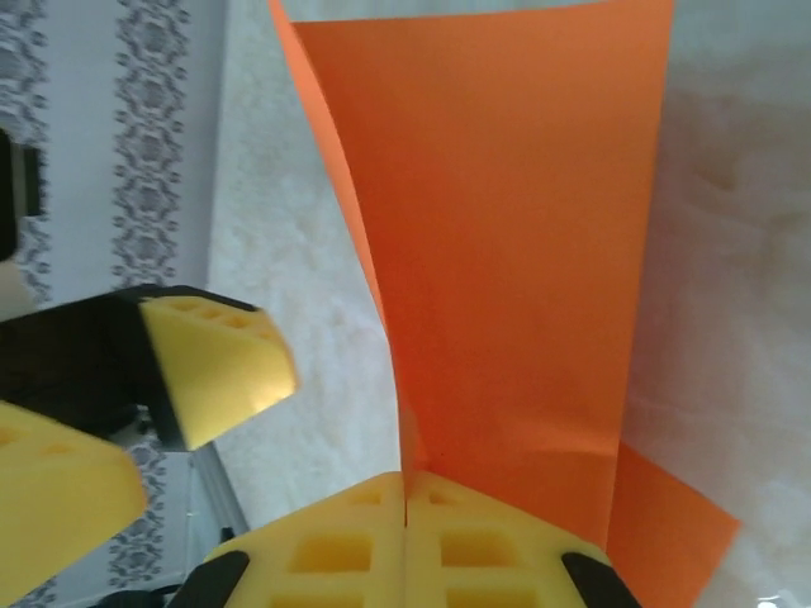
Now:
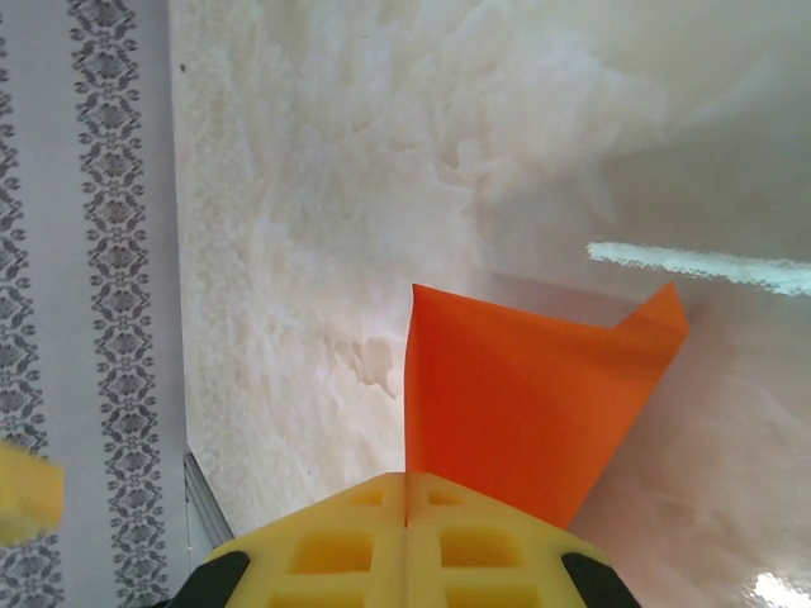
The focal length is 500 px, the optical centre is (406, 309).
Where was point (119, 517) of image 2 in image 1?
hidden
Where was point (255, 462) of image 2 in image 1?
[287, 460]
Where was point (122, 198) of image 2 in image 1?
[158, 134]
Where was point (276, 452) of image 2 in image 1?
[319, 460]
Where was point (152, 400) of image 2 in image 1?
hidden
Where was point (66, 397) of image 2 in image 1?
hidden
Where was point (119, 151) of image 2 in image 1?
[161, 80]
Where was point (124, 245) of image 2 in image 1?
[155, 186]
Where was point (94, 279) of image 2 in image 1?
[118, 220]
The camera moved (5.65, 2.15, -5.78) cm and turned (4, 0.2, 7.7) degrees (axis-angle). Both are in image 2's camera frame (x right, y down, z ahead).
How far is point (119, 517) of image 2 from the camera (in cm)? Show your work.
Match in image 1: hidden, so can't triangulate
Estimated depth ≈ 70.2 cm
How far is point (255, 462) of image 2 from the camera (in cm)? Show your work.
Match in image 1: (287, 460)
Lens distortion: small
With the camera's turn undone = (287, 460) rotated by (-4, -0.2, -7.7) degrees = (306, 514)
Parallax in y = 514 - 462 = 52 px
Pixels from centre = 514 - 309 = 205 px
Depth = (focal length · move down - pixels from centre · move ahead) / parallax = (500 · 2.15 - 205 · (-5.78)) / 52 = (1075 - (-1184.9)) / 52 = 2259.9 / 52 = 43.5 cm
